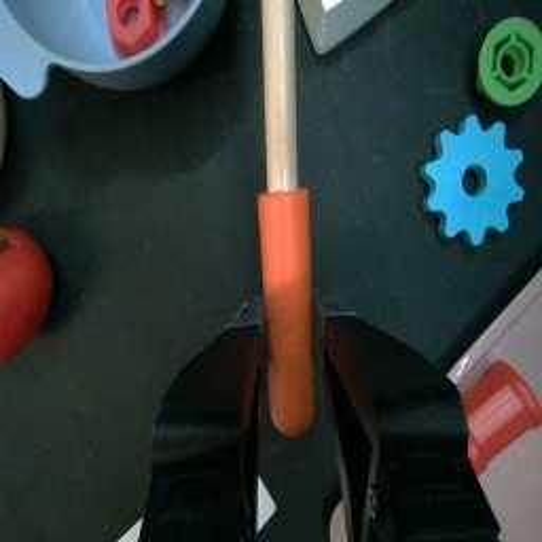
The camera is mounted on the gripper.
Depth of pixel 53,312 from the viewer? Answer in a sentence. The camera is 17.9 cm from pixel 53,312.
